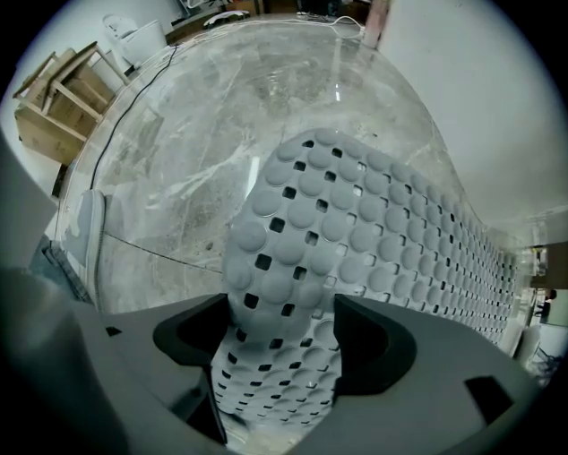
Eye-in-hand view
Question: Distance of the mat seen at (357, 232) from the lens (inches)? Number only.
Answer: 3.7

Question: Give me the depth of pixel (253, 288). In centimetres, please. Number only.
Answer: 8.5

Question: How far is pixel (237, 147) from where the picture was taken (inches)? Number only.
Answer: 5.5

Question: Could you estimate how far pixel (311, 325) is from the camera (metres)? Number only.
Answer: 0.083

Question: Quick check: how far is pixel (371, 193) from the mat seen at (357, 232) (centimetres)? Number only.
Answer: 3.7

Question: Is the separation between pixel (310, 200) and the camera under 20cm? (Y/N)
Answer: Y

